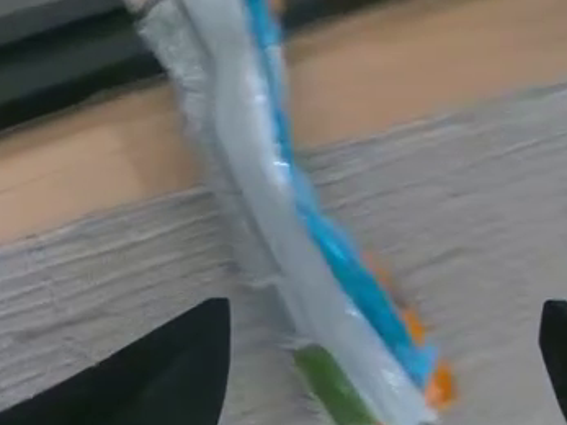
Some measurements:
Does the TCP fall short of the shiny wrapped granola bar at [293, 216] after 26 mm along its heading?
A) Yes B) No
B
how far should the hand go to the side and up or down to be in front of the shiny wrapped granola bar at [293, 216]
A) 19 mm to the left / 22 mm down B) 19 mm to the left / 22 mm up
B
